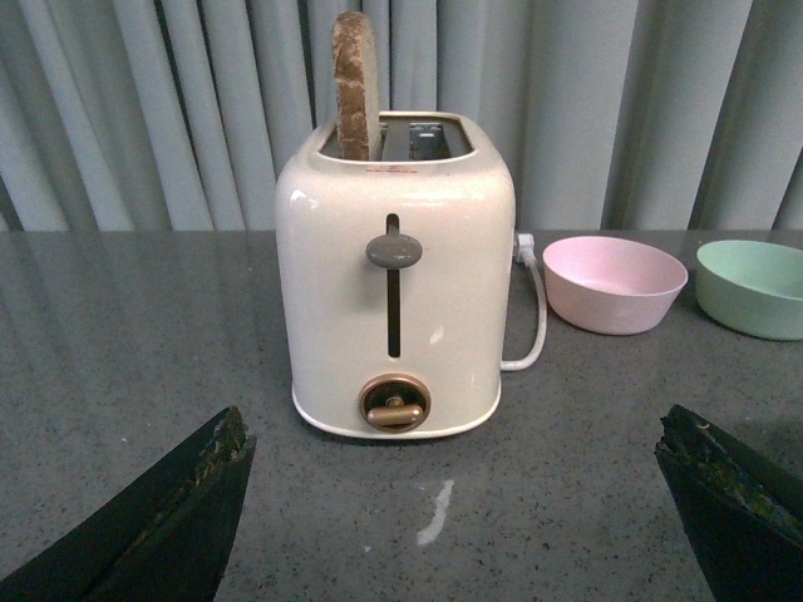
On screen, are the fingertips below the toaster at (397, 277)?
yes
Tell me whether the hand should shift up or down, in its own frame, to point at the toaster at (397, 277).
down
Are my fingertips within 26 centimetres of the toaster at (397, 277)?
yes
